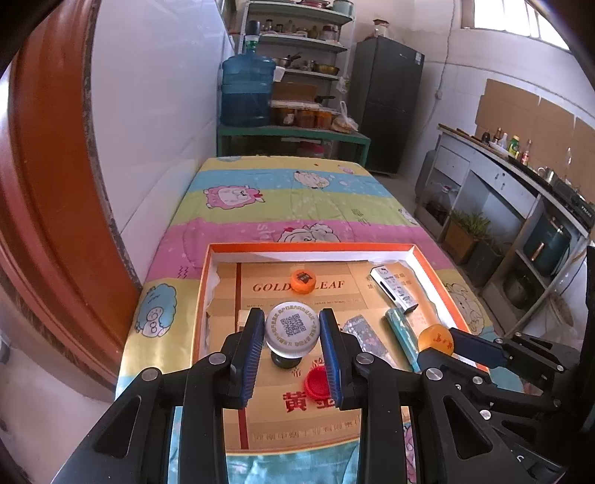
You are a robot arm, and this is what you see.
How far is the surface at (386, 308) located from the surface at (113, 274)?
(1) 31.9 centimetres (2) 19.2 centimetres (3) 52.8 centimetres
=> (1)
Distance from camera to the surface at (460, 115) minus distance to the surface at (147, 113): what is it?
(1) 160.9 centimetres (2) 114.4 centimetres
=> (2)
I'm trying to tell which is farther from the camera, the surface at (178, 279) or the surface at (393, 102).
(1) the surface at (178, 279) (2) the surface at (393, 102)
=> (2)
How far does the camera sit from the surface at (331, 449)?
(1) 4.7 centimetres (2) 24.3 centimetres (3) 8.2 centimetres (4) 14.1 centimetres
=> (4)
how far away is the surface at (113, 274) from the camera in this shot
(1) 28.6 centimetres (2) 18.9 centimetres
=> (2)
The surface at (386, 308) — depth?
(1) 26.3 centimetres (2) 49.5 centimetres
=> (1)
